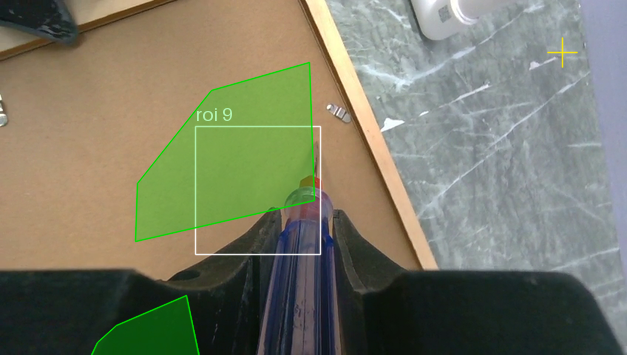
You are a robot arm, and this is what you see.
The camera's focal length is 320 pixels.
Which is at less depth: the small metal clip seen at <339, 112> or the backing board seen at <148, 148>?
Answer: the backing board
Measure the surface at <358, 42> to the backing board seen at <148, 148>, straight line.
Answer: 18.4 centimetres
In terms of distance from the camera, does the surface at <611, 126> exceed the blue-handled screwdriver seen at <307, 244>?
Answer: yes
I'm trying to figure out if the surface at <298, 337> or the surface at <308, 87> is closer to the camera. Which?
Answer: the surface at <298, 337>
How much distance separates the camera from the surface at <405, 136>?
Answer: 29.5 centimetres
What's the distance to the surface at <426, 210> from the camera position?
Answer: 31.1 centimetres
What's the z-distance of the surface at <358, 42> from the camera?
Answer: 27.1 centimetres
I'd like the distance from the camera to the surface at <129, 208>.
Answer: 21.0 centimetres
